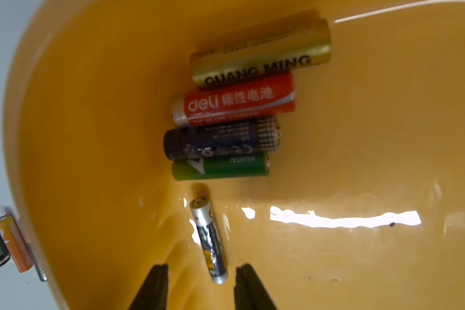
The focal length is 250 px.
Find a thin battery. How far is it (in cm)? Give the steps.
Pixel: (217, 167)
Opposite edges: (171, 169), (268, 163)
Span in the image = √((268 − 171)² + (169 − 163)²) = 97 px
Physical span ≈ 4.2 cm
Depth = focal length × physical span / span in the image = 250 × 4.2 / 97 = 10.8 cm
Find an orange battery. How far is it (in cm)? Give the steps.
Pixel: (12, 237)
Opposite edges: (2, 216), (28, 269)
Span in the image = √((28 − 2)² + (269 − 216)²) = 59 px
Physical span ≈ 4.5 cm
Depth = focal length × physical span / span in the image = 250 × 4.5 / 59 = 19.1 cm
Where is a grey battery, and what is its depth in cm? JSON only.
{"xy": [200, 205], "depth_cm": 11.9}
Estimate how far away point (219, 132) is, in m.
0.097
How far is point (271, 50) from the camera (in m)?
0.084
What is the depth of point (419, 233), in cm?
9.7
